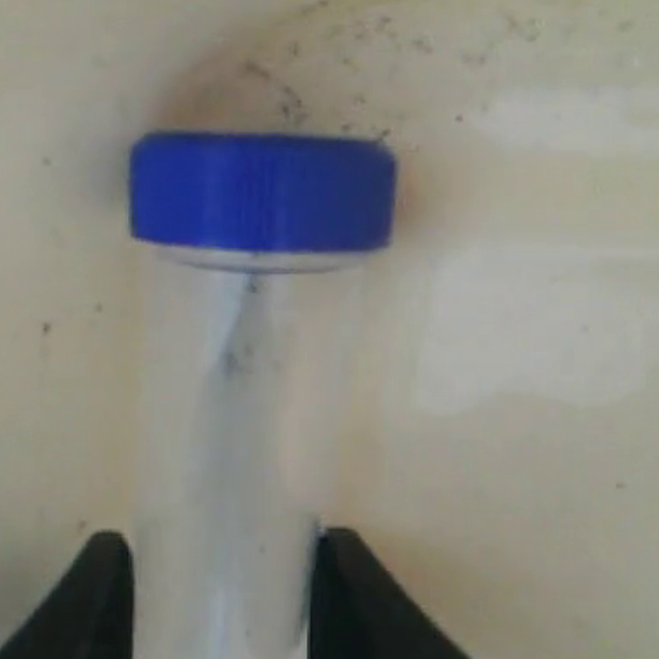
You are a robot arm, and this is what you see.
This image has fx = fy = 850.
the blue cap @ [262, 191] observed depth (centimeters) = 10
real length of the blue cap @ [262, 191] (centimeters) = 3
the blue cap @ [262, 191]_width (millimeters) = 13
